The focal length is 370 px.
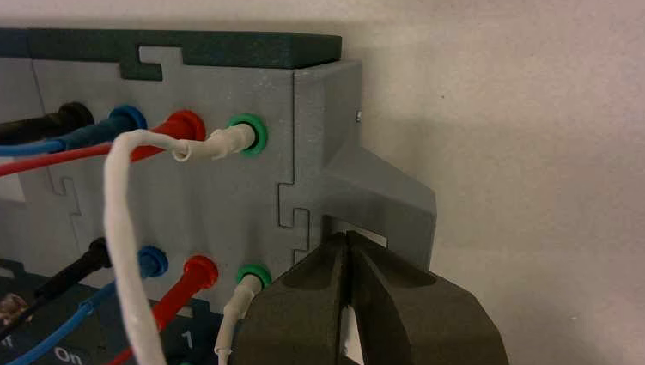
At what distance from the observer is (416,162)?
0.13m

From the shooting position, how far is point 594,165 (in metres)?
0.11

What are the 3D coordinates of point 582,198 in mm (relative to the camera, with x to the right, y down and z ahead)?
(84, 5, 116)

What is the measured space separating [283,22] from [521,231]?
0.354 ft

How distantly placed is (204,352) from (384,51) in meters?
0.14

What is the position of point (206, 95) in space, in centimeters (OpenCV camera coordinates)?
(-3.4, -2.5, 10.6)

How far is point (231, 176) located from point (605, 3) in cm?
11.6

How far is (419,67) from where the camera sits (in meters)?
0.12

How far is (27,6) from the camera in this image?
0.14 m

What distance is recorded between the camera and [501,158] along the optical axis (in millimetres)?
119

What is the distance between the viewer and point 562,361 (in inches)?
5.41

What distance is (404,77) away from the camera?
11.8 centimetres

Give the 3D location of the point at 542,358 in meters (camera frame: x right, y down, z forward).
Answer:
(0.085, 0.068, 0.139)

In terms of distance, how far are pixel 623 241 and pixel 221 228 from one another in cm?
13.2

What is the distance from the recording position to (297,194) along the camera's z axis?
0.357ft

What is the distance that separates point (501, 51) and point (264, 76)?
0.07m

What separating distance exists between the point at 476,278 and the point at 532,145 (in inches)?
2.08

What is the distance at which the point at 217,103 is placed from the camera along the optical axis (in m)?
0.11
